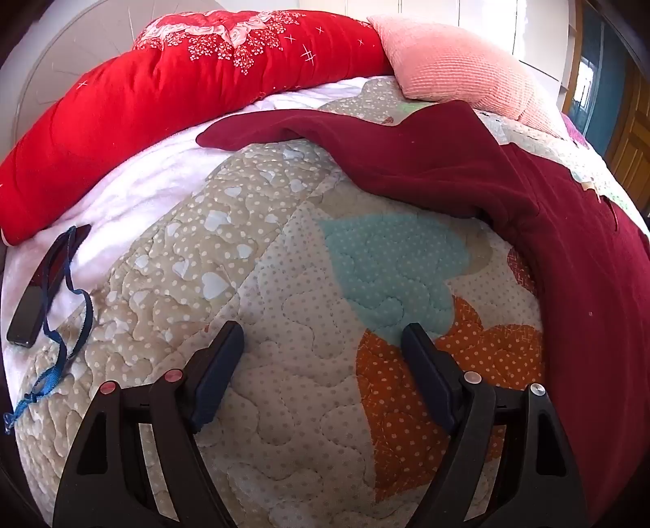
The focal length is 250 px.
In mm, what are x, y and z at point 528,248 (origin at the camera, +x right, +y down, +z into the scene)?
(138, -12, 124)

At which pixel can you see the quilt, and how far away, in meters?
(260, 284), 0.128 meters

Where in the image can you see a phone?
(37, 301)

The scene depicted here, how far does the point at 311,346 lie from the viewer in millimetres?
108

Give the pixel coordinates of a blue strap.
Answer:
(61, 349)

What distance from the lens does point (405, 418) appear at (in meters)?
0.084

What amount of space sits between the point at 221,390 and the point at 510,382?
129mm

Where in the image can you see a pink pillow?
(455, 69)

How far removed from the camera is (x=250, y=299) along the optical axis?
0.122 m

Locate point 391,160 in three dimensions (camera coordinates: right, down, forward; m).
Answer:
(0.056, -0.086, 0.185)

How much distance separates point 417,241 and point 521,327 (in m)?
0.083

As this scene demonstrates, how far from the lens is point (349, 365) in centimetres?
10.1

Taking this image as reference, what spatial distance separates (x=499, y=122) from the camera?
28.6 cm

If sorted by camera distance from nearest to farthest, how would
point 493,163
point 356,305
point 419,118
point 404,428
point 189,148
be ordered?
point 404,428, point 356,305, point 493,163, point 419,118, point 189,148

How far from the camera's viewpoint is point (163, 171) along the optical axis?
229 mm

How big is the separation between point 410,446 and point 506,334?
2.99 inches

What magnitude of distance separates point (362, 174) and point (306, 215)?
54mm

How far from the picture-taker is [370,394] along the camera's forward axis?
9.2 cm

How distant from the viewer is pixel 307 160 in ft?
0.672

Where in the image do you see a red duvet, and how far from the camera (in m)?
[163, 94], 0.211 m

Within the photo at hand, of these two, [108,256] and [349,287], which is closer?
[349,287]
